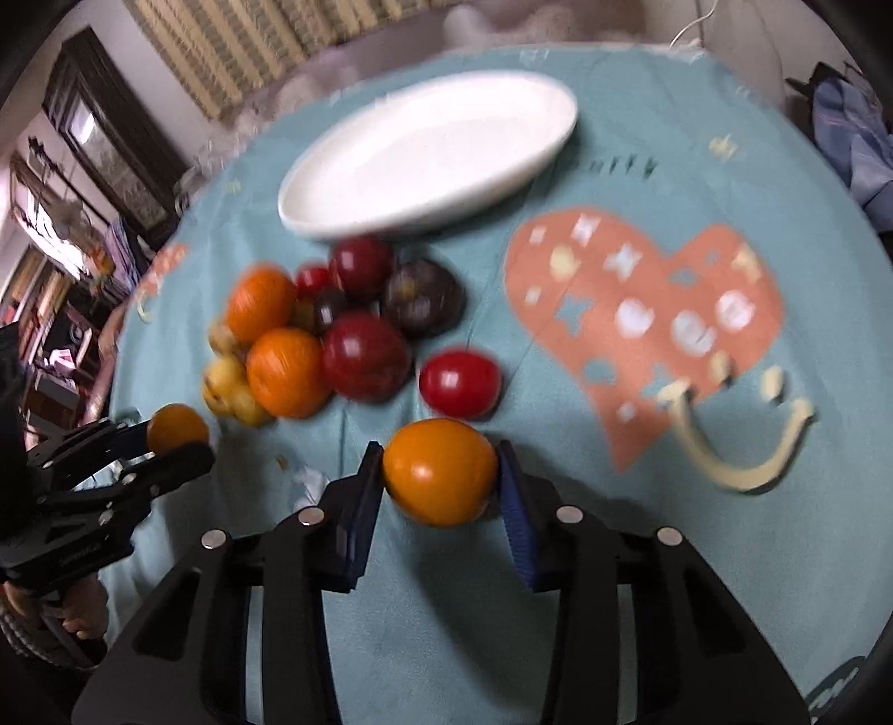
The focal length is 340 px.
object width the small orange fruit (centimeters): 3.6
